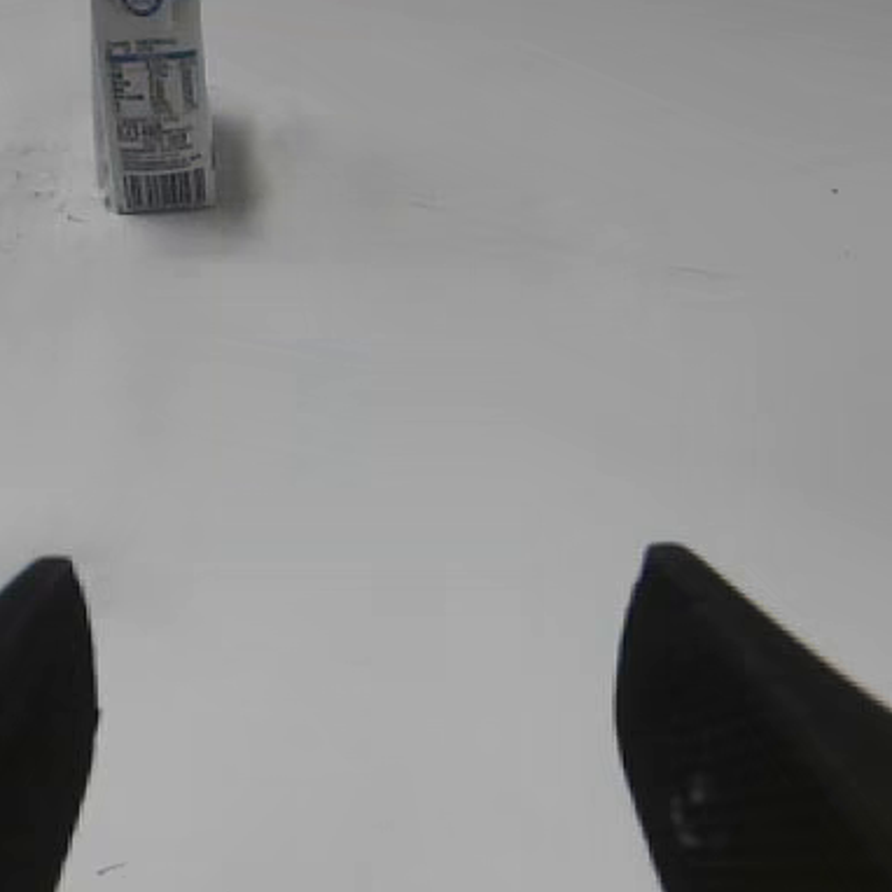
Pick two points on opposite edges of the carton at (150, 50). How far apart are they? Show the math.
True span ≈ 3.8 cm
Opposite edges: (91, 53), (200, 48)
Span in the image = √((200 - 91)² + (53 - 48)²) = 109 px
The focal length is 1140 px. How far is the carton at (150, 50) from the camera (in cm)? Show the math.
Depth = focal length · true span / span in the image = 1140 · 3.8 / 109 = 39.7 cm
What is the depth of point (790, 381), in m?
0.42
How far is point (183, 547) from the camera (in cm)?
35.4
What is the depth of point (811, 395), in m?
0.41
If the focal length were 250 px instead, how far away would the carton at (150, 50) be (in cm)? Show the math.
Depth = focal length · true span / span in the image = 250 · 3.8 / 109 = 8.7 cm
